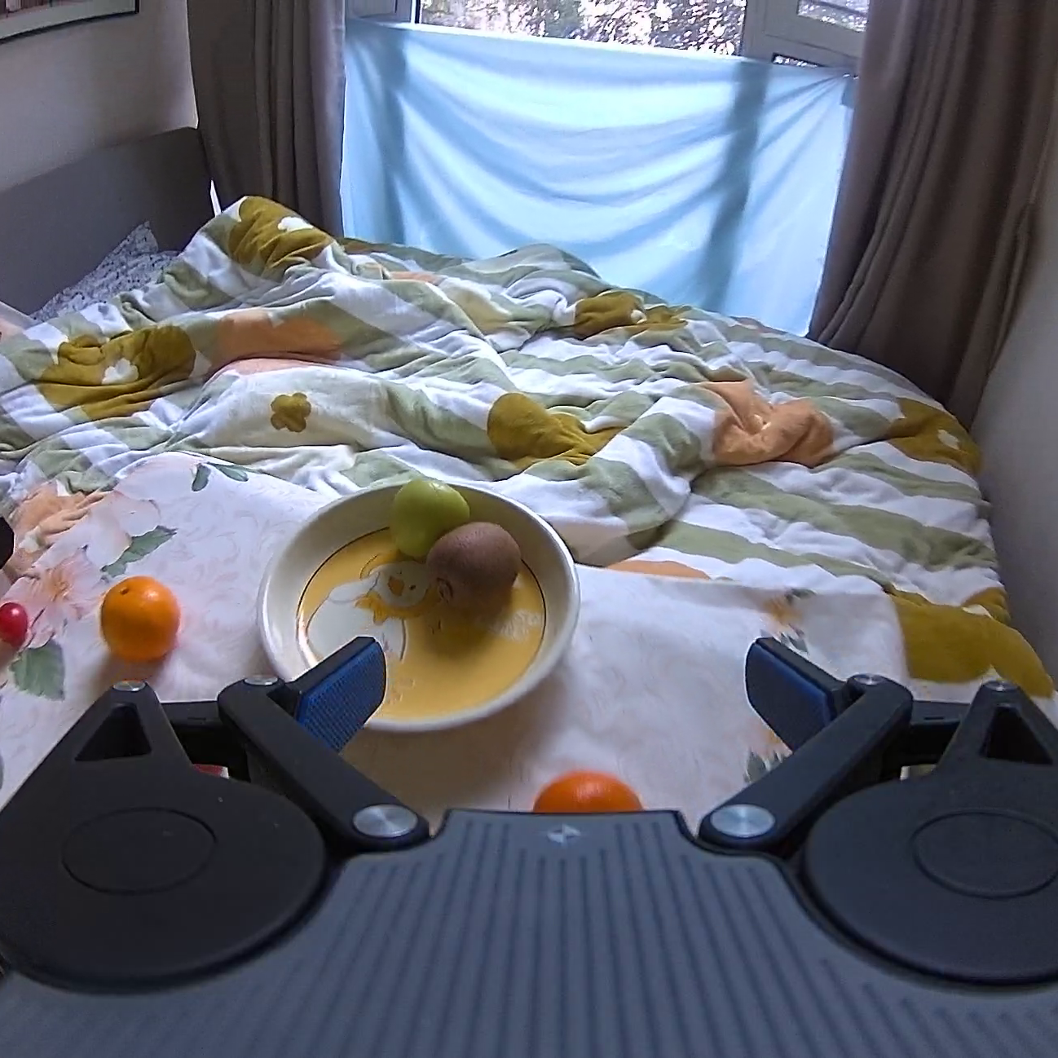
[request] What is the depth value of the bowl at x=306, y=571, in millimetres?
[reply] around 382 mm
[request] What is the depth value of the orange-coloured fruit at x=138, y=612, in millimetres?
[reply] around 305 mm
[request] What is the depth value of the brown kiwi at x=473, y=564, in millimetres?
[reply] around 363 mm
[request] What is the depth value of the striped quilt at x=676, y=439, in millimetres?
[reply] around 796 mm
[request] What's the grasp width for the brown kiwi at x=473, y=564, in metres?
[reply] around 0.054 m
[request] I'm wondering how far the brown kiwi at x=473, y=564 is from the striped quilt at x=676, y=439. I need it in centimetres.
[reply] around 49.5 cm
